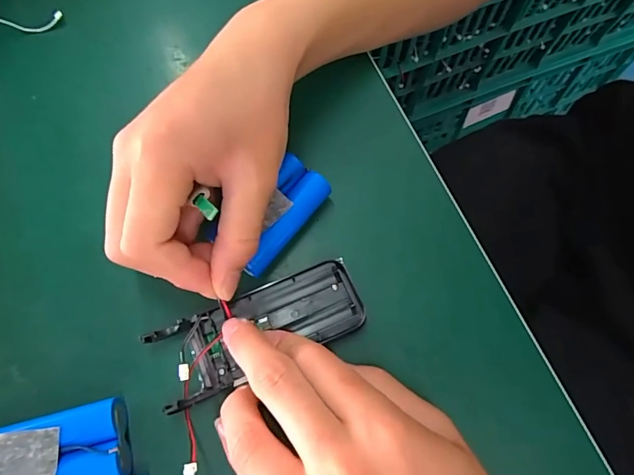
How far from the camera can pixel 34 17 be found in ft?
0.953

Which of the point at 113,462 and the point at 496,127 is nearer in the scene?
the point at 113,462

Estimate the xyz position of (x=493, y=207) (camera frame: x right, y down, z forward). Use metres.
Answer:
(0.163, -0.028, 0.400)

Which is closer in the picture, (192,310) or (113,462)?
(113,462)

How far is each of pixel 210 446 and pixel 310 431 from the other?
0.077 m

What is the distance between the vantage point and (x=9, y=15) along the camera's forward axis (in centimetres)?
28.7

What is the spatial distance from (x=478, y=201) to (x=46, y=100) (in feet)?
1.157

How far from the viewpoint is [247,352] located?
7.07 inches

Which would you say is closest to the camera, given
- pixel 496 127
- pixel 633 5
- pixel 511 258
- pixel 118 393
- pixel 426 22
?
pixel 118 393

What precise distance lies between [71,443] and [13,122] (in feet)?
0.637

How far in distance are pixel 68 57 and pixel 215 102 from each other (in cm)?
16.7

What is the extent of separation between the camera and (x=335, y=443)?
14.9 cm

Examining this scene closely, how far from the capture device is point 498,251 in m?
0.395

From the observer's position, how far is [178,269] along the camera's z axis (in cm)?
19.4

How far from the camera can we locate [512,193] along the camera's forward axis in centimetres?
39.4

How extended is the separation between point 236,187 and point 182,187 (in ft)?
0.084

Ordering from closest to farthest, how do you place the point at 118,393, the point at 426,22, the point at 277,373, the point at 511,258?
the point at 277,373 → the point at 118,393 → the point at 426,22 → the point at 511,258

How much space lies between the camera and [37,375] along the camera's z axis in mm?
216

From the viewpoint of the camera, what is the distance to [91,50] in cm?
30.4

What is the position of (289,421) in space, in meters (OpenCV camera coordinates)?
(-0.010, 0.066, 0.155)

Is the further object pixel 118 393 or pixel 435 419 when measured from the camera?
pixel 118 393

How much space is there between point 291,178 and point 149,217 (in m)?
0.084

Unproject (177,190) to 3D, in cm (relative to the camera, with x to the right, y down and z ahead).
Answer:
(-5.9, -2.0, 18.2)
